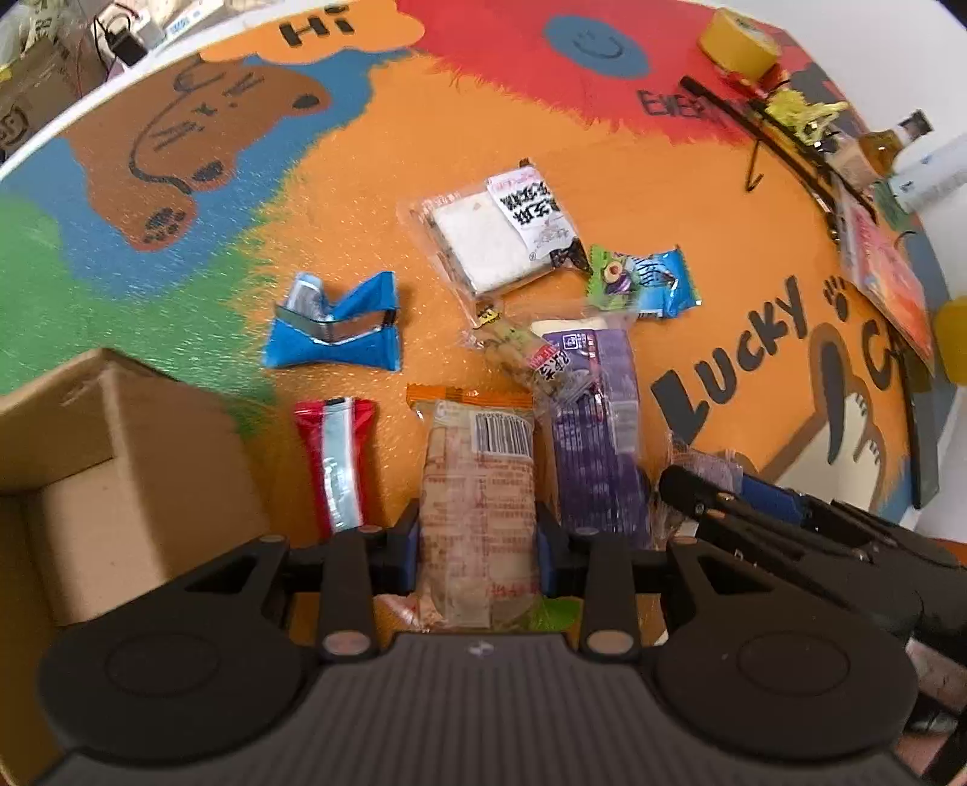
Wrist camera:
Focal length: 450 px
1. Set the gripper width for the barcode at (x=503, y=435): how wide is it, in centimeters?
approx. 1.9 cm
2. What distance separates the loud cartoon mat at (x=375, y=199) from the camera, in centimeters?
approx. 20.9 cm
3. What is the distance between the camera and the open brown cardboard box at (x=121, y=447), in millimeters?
approx. 81 mm
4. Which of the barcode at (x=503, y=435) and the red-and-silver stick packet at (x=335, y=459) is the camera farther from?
the red-and-silver stick packet
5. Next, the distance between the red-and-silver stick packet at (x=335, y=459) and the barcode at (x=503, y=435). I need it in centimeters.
approx. 7.1 cm
